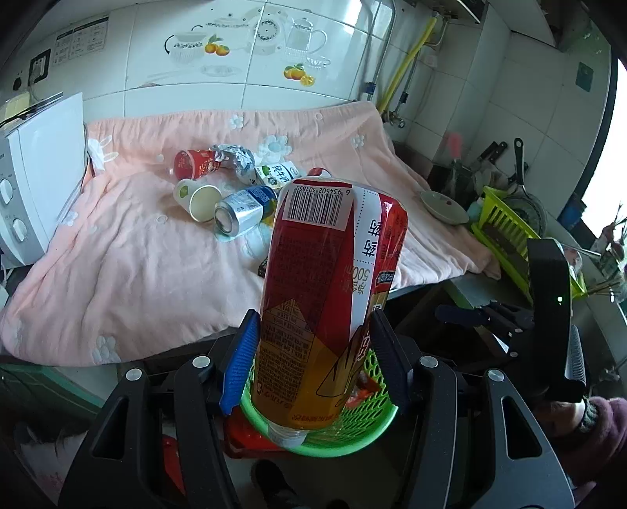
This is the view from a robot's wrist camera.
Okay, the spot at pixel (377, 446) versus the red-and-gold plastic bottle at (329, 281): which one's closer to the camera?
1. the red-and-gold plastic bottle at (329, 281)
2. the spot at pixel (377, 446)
1
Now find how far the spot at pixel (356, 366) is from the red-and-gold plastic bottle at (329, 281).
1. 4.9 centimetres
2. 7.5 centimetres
1
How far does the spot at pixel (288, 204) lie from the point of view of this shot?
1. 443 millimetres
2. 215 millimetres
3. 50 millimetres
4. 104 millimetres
4
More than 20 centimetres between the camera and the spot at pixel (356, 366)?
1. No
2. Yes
1
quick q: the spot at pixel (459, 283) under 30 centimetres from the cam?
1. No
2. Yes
1
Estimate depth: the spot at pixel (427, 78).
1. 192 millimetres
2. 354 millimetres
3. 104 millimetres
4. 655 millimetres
4
